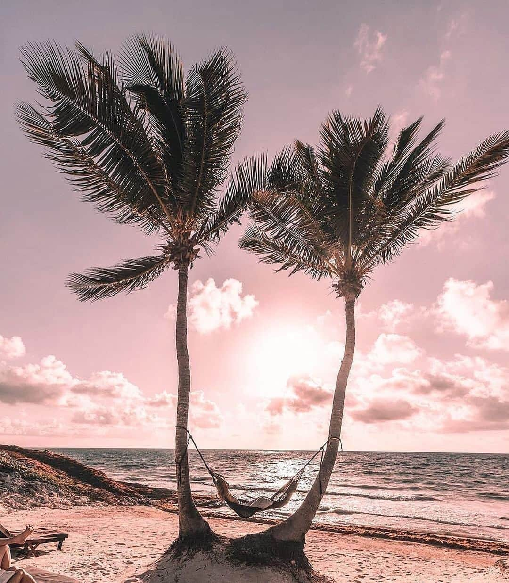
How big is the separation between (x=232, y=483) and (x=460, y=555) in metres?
17.0

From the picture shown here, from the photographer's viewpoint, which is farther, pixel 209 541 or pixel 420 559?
pixel 420 559

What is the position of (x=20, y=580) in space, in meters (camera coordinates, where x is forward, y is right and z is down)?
(2.65, -1.54, 1.90)

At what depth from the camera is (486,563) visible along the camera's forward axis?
8.01 meters

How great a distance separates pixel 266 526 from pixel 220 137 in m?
10.6

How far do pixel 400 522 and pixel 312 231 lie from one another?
36.3 ft

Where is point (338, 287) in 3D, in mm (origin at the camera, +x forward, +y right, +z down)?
(7324, 1528, -77)

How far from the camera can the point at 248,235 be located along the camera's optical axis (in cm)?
827

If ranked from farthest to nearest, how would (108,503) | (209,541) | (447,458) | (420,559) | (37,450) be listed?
1. (447,458)
2. (37,450)
3. (108,503)
4. (420,559)
5. (209,541)

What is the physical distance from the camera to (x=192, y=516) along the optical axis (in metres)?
6.06

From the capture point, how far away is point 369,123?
6.21 metres

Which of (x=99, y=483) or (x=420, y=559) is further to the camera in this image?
(x=99, y=483)

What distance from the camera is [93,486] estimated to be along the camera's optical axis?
15.2 meters

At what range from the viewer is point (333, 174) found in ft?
22.0

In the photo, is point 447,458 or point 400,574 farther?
point 447,458

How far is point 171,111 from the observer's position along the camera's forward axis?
6590mm

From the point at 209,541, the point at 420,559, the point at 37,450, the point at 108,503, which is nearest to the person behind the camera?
the point at 209,541

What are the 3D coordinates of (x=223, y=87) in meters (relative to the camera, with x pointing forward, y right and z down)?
(6.39, -0.49, -3.22)

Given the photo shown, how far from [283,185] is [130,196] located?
103 inches

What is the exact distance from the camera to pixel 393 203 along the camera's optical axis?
23.0ft

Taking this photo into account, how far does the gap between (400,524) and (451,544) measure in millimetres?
3536

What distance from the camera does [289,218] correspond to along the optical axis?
289 inches

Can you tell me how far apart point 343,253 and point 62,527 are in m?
8.76
